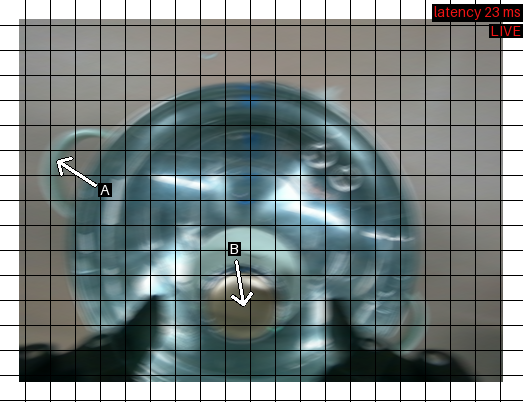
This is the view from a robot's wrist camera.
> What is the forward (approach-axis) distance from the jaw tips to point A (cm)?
About 4.6 cm.
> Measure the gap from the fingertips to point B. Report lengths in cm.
About 2.2 cm.
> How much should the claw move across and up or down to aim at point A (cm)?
Left: 13.3 cm, up: 8.8 cm.
